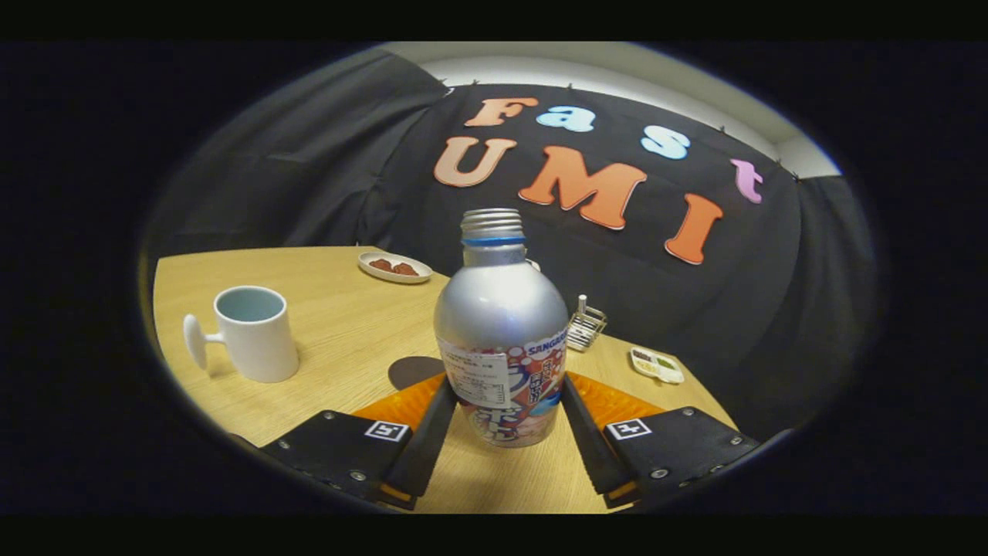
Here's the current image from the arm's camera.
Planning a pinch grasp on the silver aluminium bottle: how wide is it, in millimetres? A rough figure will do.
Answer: Something like 61 millimeters.
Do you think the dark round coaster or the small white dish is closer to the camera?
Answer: Pretty sure it's the dark round coaster.
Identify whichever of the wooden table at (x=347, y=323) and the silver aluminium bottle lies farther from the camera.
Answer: The wooden table, I'd say.
